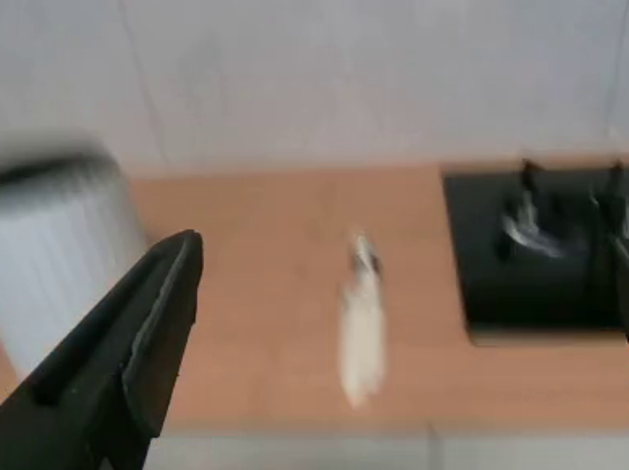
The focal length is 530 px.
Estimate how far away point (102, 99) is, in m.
0.951
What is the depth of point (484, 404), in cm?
48.3
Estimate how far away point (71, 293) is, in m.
0.448
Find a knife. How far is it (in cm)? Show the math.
Location: (363, 330)
Edge pixels: (341, 320), (384, 320)
Apparent span = 384 − 341 = 43 px
Actual span ≈ 5.0 cm
Distance = focal length × actual span ÷ apparent span = 530 × 5.0 ÷ 43 = 61.6 cm
